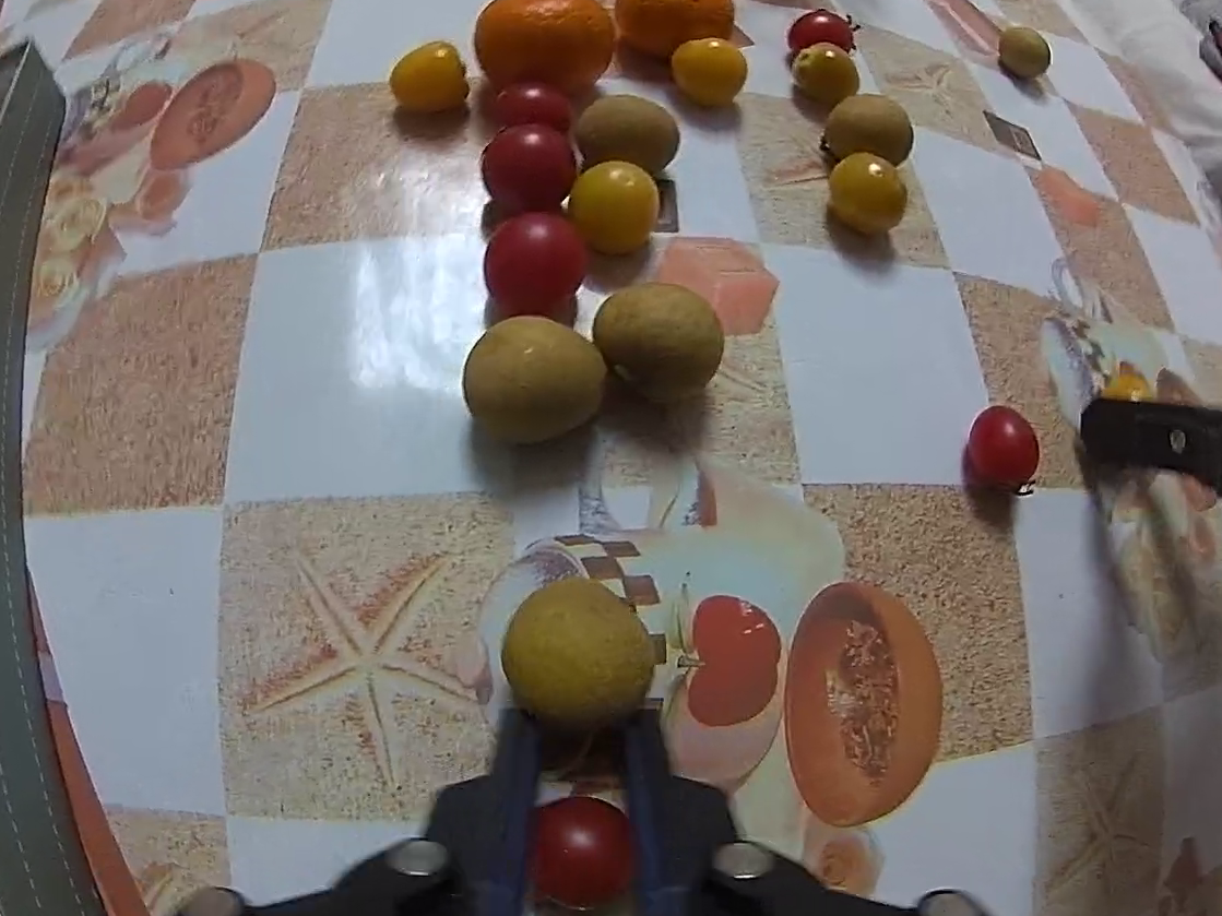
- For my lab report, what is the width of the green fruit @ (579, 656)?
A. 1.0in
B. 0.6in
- A. 1.0in
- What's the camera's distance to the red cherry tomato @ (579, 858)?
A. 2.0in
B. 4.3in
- B. 4.3in
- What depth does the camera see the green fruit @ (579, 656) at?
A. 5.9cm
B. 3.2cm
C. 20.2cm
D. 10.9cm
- D. 10.9cm
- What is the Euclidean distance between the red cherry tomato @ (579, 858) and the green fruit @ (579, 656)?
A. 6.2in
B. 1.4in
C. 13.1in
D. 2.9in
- B. 1.4in
